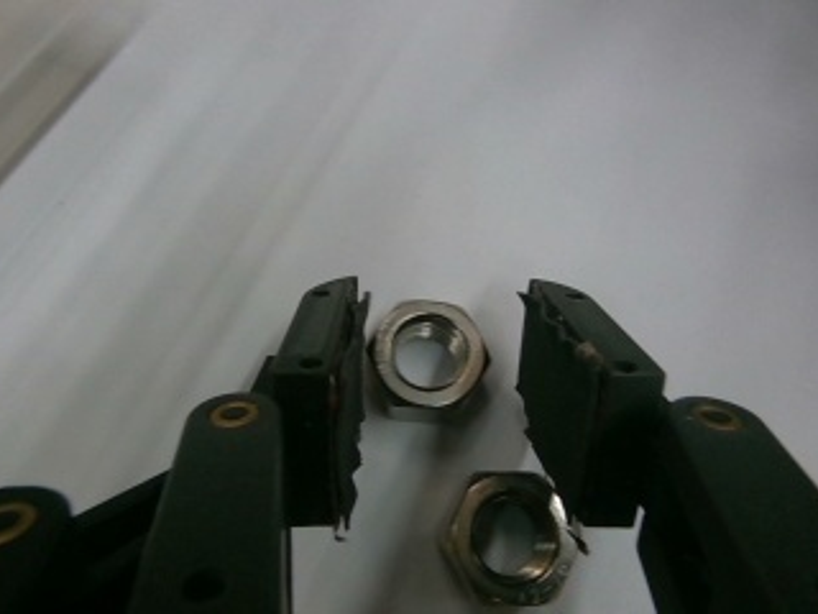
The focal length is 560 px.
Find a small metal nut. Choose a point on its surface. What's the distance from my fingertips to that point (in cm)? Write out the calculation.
Where the fingertips would meet: at (438, 344), depth ≈ 11.4 cm
Small metal nut: at (527, 587), depth ≈ 9.0 cm
Ahead = object depth − fingertip depth = 9.0 − 11.4 = -2.4 cm
Right of the fingertips ≈ 1.3 cm
Down from the fingertips ≈ 3.8 cm
Distance = √(ahead² + right² + down²) = √((-2.4)² + 1.3² + 3.8²) = 4.7 cm
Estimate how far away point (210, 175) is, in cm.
12.9
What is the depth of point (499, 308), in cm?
12.0
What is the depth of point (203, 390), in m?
0.11
